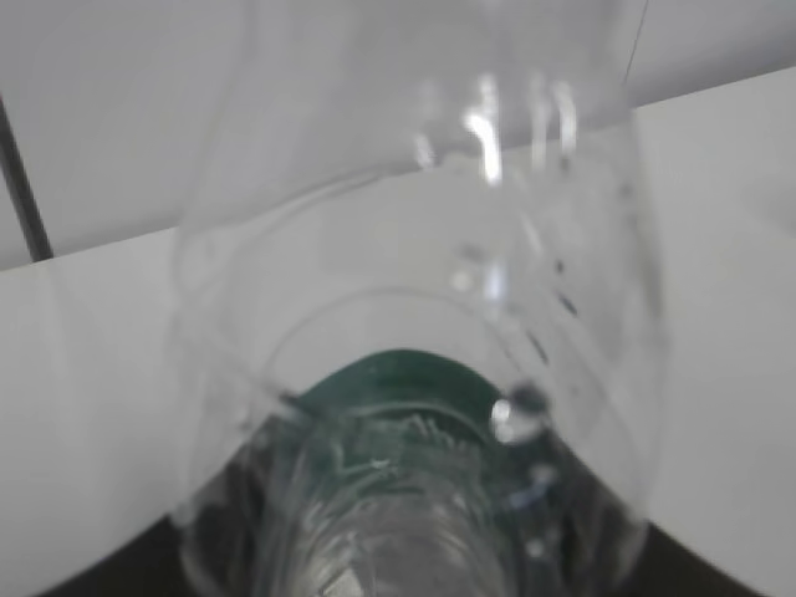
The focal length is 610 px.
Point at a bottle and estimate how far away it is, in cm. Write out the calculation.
Position in the image: (418, 322)
Edge pixels: (179, 298), (659, 298)
Size in pixels = 659 - 179 = 480 px
Actual size ~ 21.2 cm
Distance from the camera = focal length * actual size / size in pixels = 610 * 21.2 / 480 = 26.9 cm
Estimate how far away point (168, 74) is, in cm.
27.0
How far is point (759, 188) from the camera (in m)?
0.38
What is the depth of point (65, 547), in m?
0.17
